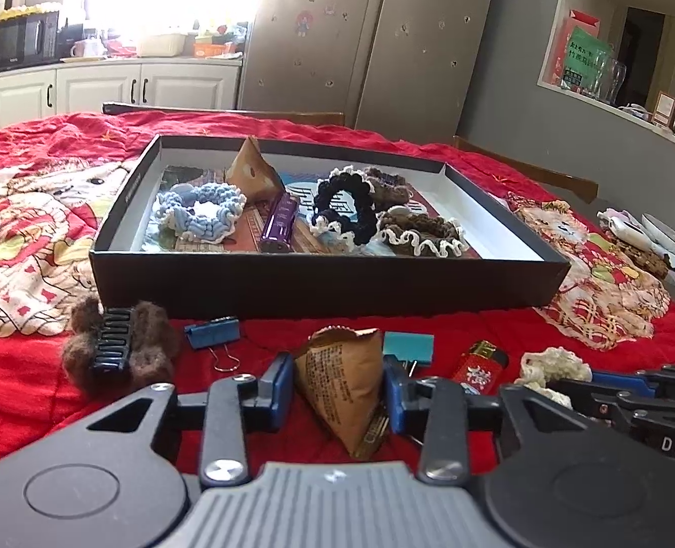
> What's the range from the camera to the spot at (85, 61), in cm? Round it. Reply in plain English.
The spot at (85, 61) sits about 122 centimeters away.
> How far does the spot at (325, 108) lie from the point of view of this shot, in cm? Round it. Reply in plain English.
About 133 centimeters.
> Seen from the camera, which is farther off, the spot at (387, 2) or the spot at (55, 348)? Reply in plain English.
The farther one is the spot at (387, 2).
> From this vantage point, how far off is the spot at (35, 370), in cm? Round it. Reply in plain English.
Close to 13 centimeters.
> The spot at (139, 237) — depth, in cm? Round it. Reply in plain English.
The depth is 23 centimeters.
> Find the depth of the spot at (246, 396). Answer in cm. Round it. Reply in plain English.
The depth is 10 centimeters.
